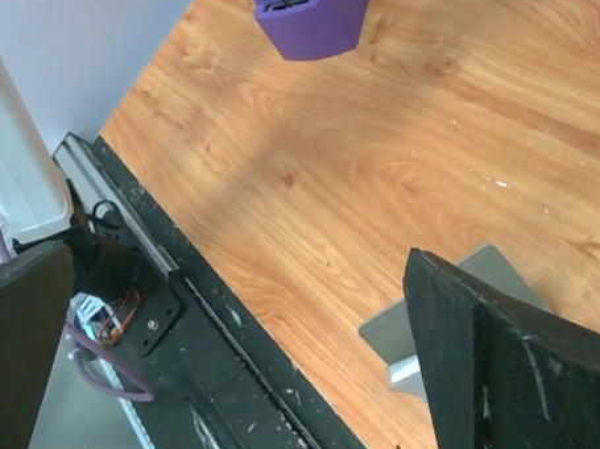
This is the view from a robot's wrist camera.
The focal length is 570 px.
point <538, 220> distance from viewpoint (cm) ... 40
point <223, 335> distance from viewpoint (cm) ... 53
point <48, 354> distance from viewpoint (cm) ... 13
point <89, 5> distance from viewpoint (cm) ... 73
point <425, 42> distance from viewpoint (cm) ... 51
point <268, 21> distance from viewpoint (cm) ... 55
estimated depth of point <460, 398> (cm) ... 11
